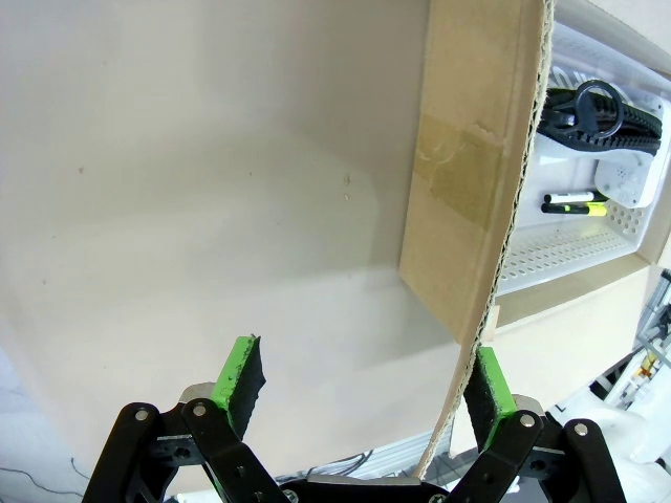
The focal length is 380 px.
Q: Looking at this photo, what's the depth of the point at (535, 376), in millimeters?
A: Along the camera's viewing axis, the point at (535, 376) is 328 mm out.
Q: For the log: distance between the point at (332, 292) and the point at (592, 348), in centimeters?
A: A string stretched from the point at (332, 292) to the point at (592, 348) would measure 31.3 cm.
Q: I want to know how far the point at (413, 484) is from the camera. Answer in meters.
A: The z-distance from the camera to the point at (413, 484) is 0.081 m.
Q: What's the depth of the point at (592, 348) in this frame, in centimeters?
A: The point at (592, 348) lies at roughly 36.6 cm from the camera.
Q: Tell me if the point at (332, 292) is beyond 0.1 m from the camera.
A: Yes
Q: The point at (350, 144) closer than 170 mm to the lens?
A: No
